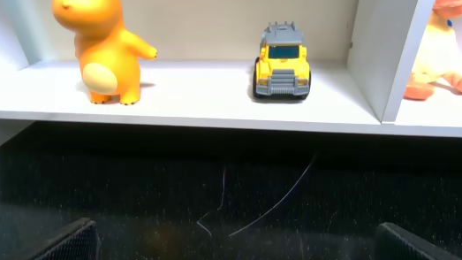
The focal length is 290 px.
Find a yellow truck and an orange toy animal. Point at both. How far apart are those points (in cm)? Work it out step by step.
Yellow truck: pixel (282, 62), depth ~ 30.9 cm
Orange toy animal: pixel (105, 46), depth ~ 30.4 cm
Offset across the image ~ 19.0 cm
Depth offset = 30.9 - 30.4 = 0.5 cm
Straight-line distance = sqrt(offset across the image**2 + depth offset**2) = sqrt(19.0**2 + 0.5**2) = 19.0 cm
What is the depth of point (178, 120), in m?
0.313
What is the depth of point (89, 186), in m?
0.368
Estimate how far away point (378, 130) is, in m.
0.284
